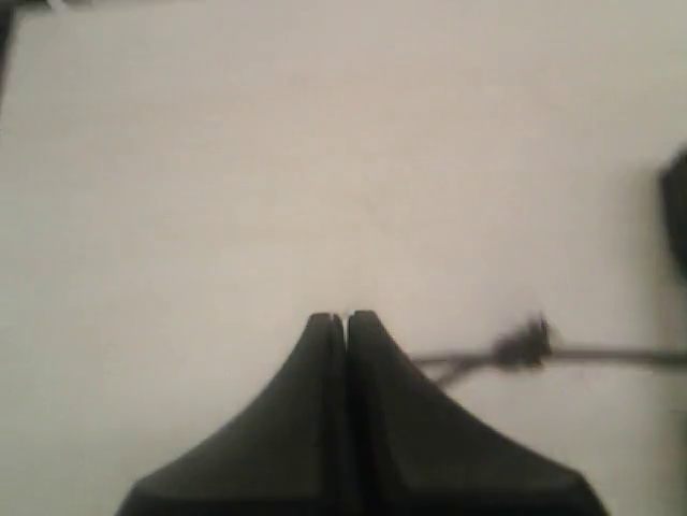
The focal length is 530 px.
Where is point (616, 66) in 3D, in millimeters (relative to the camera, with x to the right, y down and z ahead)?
(213, -130, 413)

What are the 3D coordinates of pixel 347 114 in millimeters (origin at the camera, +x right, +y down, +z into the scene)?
(4, -93, 412)

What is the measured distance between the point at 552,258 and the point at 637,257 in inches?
2.13

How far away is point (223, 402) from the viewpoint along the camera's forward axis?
1.108ft

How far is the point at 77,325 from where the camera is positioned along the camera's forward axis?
36.2cm

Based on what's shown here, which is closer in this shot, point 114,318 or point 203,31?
point 114,318

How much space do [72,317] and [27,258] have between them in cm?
6.0

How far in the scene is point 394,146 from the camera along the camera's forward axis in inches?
15.65

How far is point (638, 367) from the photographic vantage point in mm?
328

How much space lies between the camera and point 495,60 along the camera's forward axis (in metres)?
0.42

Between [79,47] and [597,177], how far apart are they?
0.43 meters

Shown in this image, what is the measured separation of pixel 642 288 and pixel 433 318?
0.445 ft

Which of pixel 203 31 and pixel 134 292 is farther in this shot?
pixel 203 31

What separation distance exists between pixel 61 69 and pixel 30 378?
0.837 ft

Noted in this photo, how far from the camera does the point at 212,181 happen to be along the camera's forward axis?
15.62 inches

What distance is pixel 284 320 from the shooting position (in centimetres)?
35.3

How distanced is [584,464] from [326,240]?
0.21 m

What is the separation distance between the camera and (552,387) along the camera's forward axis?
12.86 inches

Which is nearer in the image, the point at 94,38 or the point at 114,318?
the point at 114,318

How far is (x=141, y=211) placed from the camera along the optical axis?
0.39m

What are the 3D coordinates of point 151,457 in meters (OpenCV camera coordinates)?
(-0.117, 0.138, 0.329)
